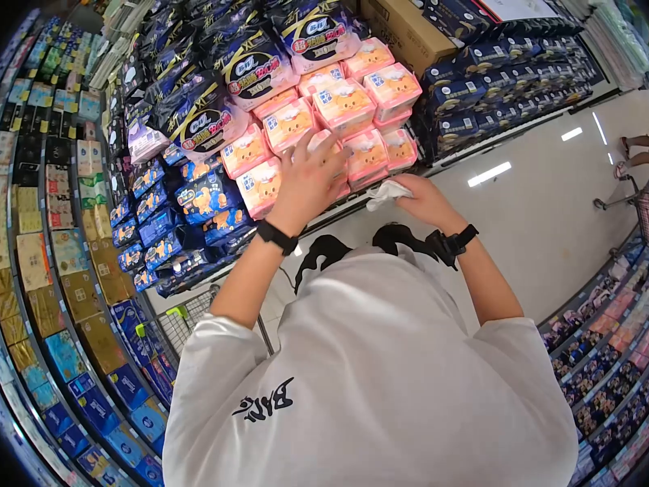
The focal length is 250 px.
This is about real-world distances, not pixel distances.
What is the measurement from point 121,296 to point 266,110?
215.9 cm

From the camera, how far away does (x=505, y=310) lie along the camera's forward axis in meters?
0.328

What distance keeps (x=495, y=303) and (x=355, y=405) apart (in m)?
0.302

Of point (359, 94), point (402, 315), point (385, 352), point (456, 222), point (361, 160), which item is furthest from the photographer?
point (361, 160)

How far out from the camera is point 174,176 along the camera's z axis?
0.544 m

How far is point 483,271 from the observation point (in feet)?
1.143

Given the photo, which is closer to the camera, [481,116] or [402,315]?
[402,315]

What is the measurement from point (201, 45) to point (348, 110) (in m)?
0.343

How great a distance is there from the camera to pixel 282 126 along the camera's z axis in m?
0.455

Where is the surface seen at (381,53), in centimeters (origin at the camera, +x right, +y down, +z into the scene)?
(11.7, -41.3, 41.6)

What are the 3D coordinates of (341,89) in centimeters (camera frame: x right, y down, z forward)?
(3.1, -30.7, 42.9)

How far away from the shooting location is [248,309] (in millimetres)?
375

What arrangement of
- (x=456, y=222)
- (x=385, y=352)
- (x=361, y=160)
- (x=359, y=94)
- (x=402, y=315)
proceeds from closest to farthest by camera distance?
(x=385, y=352) < (x=402, y=315) < (x=456, y=222) < (x=359, y=94) < (x=361, y=160)

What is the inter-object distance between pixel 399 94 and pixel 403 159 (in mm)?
205

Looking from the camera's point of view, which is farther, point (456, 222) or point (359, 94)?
point (359, 94)

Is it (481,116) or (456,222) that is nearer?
(456,222)

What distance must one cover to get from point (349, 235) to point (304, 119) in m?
1.061

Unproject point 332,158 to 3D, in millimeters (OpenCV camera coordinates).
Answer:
(12, -138, 391)

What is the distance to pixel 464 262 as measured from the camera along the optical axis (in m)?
0.377

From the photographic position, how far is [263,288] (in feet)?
1.269

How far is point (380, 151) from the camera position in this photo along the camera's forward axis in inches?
20.65

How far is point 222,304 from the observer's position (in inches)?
14.44

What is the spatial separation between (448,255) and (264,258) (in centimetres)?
32.6
